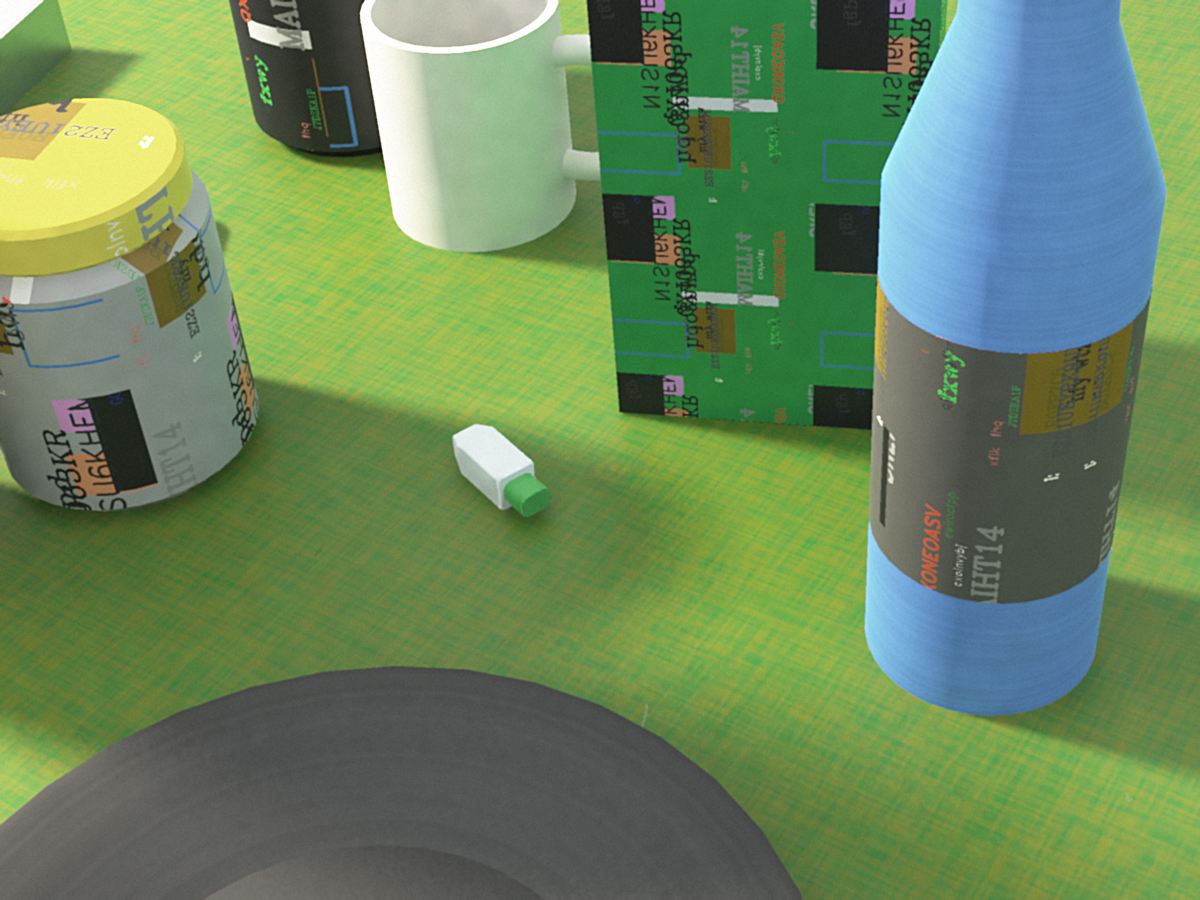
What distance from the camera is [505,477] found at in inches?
20.65

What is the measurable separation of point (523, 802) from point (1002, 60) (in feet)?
0.667

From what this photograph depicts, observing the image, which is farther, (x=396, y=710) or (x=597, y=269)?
(x=597, y=269)

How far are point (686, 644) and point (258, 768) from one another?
116mm

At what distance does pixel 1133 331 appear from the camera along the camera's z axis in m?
0.395

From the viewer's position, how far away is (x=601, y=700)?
47.3 cm

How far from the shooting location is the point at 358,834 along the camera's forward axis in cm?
43.9

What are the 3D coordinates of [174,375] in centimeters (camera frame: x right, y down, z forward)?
(-12.0, -2.1, 51.6)

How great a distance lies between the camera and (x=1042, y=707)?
1.514 ft

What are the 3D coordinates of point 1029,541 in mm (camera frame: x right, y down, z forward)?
(99, 21, 422)

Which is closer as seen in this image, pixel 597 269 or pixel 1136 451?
pixel 1136 451

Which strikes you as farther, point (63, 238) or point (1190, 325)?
point (1190, 325)

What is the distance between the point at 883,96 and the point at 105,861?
0.889 feet

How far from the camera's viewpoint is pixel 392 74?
0.599 meters

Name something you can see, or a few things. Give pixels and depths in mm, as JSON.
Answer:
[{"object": "mug", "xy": [476, 118], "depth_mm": 601}, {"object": "plug", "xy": [499, 470], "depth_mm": 526}]

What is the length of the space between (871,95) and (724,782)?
180 millimetres

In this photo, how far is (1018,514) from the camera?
1.365 ft

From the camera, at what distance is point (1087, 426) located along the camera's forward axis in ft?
1.322
